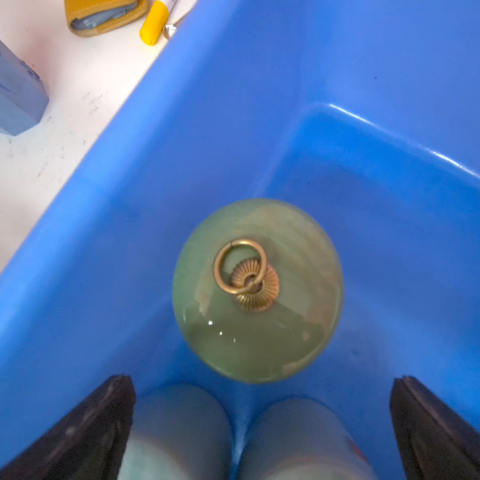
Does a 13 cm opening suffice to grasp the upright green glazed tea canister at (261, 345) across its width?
yes
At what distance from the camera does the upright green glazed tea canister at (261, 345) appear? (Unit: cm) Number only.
11.6
